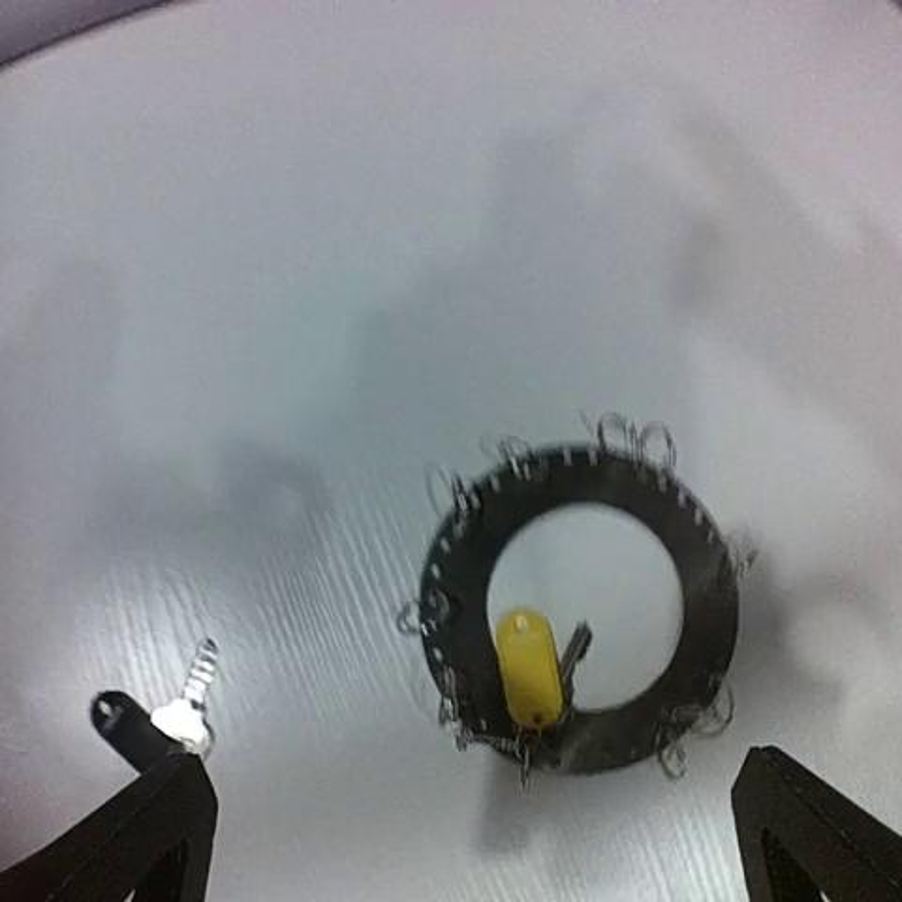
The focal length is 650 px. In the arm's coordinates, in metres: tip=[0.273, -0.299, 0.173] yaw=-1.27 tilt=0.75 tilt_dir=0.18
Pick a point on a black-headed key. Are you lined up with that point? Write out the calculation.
Black-headed key: pixel (183, 699)
Where the gripper would land if it went straight down: (421, 716)
Error right in the image ≈ -0.102 m
Error up in the image ≈ 0.002 m
Image right, in the arm's axes = (cos(yaw), sin(yaw)) = (cos(-1.27), sin(-1.27)) = (0.296, -0.955)
Image up, in the arm's axes = (-sin(yaw), cos(yaw)) = (0.955, 0.296)
Move = error right * image right + error up * image up = -0.102 * (0.296, -0.955) + 0.002 * (0.955, 0.296) = (-0.028, 0.098) m
New position = tip + move = (0.273, -0.299) + (-0.028, 0.098) = (0.245, -0.201) m
Length of the move = sqrt((-0.028)^2 + 0.098^2) = 0.102 m
Lined up (within 0.02 m)? 0.102 >= 0.02, so no
